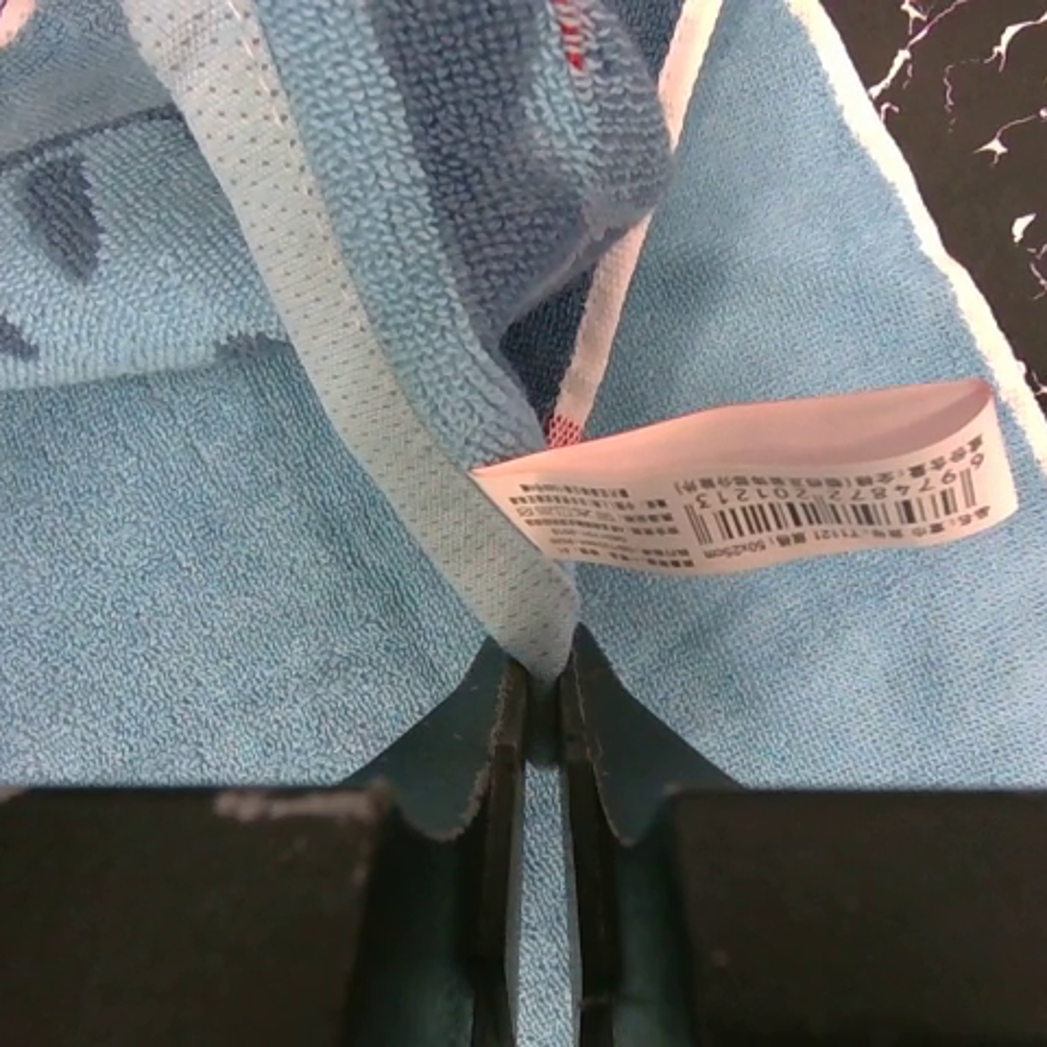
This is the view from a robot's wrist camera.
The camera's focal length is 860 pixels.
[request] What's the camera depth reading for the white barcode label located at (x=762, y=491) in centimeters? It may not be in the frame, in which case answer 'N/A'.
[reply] 8.9 cm.
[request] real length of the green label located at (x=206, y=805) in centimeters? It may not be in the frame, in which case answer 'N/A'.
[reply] N/A
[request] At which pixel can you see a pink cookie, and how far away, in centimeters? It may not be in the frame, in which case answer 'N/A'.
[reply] N/A
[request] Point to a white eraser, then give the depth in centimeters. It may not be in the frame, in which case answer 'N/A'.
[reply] N/A
